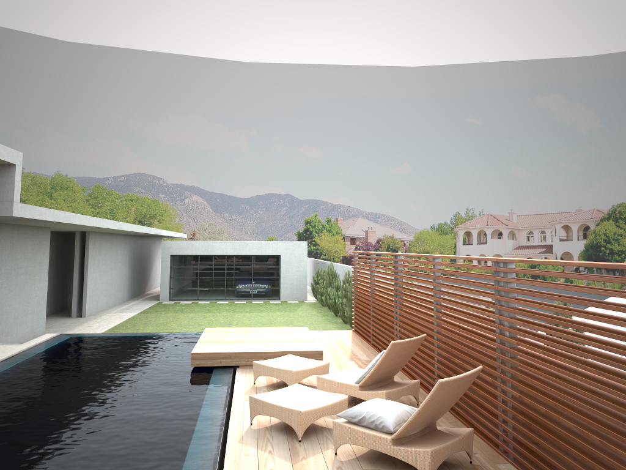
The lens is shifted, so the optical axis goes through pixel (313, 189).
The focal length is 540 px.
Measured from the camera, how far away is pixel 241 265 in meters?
25.5

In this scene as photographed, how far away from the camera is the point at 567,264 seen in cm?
382

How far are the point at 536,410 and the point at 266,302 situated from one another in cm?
2087

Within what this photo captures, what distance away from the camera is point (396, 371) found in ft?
21.1

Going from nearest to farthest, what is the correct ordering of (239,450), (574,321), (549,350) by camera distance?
(574,321) → (549,350) → (239,450)

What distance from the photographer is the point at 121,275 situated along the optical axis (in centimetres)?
2380

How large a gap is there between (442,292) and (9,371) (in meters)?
6.40

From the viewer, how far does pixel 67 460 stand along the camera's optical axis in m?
4.66

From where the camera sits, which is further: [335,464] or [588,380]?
[335,464]

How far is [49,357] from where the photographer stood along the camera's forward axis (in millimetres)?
9005

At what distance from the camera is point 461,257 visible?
18.9ft

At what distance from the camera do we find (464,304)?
19.1 feet

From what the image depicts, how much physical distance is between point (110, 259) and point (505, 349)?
19776 mm

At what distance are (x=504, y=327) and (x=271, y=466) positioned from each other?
2.33m

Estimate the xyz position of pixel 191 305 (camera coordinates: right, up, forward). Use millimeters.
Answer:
(-5210, -4953, 23078)

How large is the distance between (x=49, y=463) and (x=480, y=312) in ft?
13.4

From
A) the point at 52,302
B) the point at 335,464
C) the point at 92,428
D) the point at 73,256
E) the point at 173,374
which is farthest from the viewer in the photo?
the point at 73,256

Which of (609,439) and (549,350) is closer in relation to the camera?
(609,439)

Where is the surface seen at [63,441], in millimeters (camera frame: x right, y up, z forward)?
(-2366, -2384, 5117)

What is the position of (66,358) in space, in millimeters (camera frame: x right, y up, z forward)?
(-4058, -2772, 8888)

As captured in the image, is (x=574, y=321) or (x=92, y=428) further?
(x=92, y=428)

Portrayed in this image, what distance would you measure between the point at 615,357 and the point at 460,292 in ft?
19.8

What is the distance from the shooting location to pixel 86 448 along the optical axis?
4.93 metres
